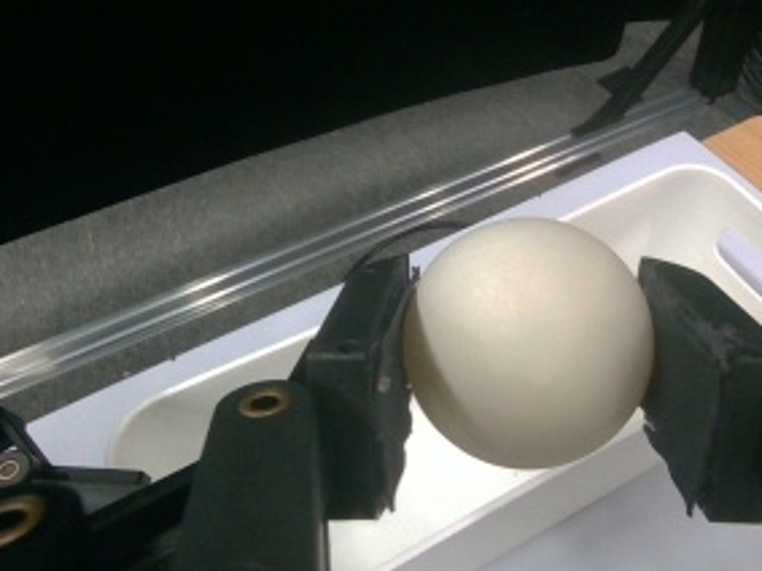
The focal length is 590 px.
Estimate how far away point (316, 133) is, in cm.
122.9
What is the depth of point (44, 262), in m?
1.291
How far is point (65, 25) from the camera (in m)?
0.899
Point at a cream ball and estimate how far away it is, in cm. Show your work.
Pixel: (521, 343)
Edges: (529, 219), (529, 467)
Size in pixels = 467 - 219 = 248 px
Real size ≈ 3.8 cm
Depth = focal length · real size / size in pixels = 590 · 3.8 / 248 = 9.0 cm
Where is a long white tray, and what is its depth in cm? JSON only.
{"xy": [757, 222], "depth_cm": 25.9}
